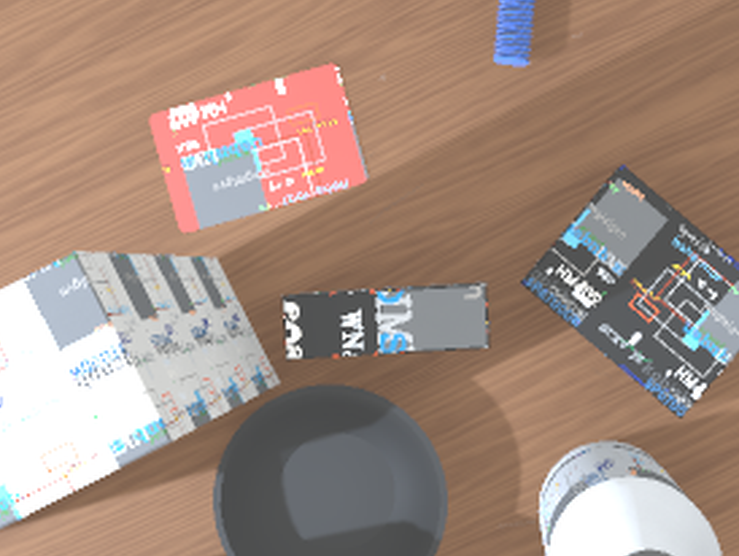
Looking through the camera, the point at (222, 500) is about 22.3 inches away.
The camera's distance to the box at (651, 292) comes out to 21.6 inches.
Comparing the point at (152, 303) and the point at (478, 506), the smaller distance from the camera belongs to the point at (152, 303).
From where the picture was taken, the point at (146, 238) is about 23.5 inches away.
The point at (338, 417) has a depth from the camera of 22.8 inches.
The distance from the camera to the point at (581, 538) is 17.8 inches.
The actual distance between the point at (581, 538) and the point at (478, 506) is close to 5.3 inches.
